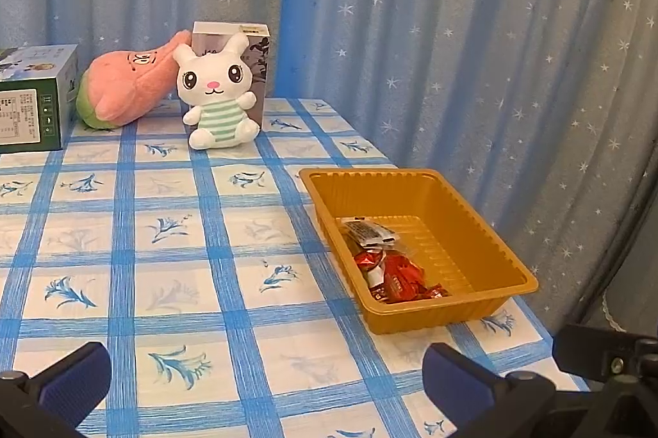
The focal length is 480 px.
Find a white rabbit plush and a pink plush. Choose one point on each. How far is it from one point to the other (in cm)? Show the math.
White rabbit plush: pixel (214, 84), depth ≈ 74.4 cm
Pink plush: pixel (121, 84), depth ≈ 78.0 cm
Difference in the image plane ≈ 17.0 cm
Depth difference = 78.0 - 74.4 = 3.6 cm
Distance = √(difference in the image plane² + depth difference²) = √(17.0² + 3.6²) = 17.4 cm
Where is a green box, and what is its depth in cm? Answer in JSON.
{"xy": [15, 98], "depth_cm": 68.1}
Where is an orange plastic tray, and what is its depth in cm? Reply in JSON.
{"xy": [459, 251], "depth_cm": 59.2}
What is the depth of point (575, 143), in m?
1.136
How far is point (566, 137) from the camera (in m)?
1.142
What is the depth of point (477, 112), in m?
1.101
